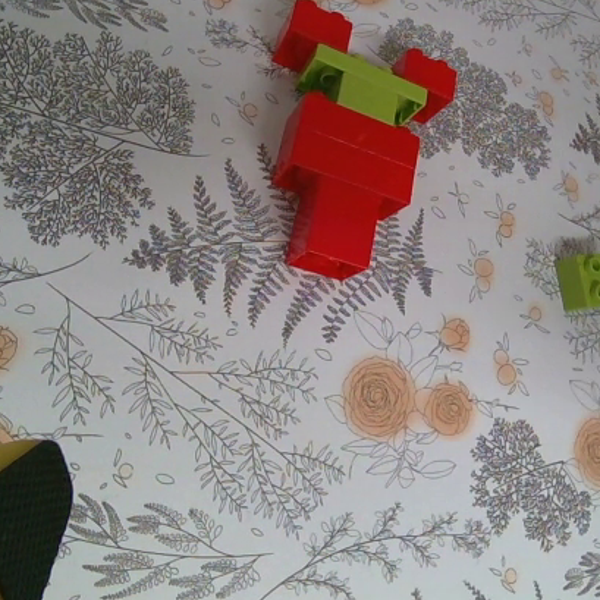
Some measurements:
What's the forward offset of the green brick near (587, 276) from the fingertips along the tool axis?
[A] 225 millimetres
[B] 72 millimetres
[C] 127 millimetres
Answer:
[A]
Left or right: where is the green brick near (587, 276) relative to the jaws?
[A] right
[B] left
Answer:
[A]
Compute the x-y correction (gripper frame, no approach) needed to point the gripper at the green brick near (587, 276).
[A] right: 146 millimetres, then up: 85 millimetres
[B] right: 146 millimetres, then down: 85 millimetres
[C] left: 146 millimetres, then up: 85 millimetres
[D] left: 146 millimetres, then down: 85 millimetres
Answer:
[B]
